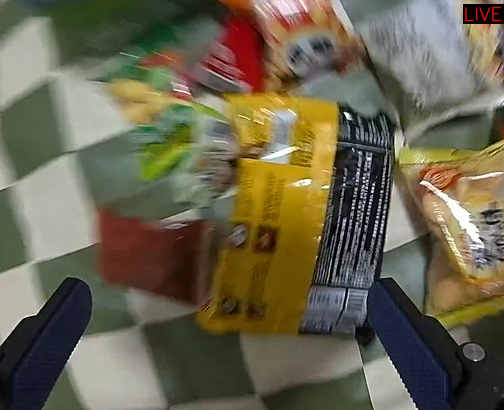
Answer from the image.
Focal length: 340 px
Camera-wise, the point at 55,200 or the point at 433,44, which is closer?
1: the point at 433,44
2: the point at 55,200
1
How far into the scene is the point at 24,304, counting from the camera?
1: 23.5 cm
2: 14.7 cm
1
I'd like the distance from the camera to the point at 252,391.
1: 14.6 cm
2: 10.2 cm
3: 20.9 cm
3
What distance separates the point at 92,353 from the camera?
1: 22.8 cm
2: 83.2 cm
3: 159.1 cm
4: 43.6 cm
1
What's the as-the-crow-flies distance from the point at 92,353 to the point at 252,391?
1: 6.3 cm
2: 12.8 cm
2
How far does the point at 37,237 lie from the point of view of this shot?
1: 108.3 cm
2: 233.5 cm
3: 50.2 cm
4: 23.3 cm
4
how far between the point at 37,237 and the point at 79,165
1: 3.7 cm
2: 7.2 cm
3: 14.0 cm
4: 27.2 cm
2
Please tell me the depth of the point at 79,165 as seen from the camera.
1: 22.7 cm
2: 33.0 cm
1
